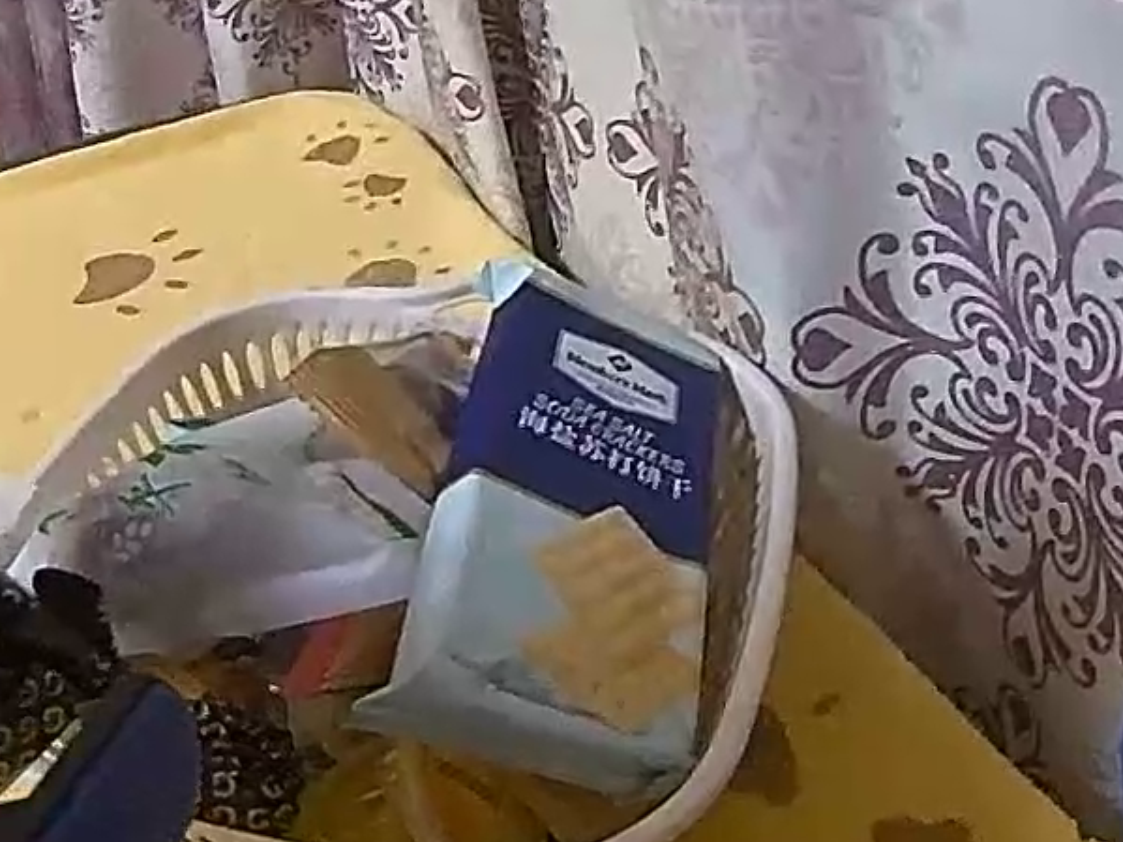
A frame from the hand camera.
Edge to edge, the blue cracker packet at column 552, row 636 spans 5.4cm.
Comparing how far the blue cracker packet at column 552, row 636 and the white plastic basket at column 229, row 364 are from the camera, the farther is the white plastic basket.
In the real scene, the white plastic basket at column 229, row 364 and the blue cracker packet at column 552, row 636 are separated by 14.5cm, point to point.
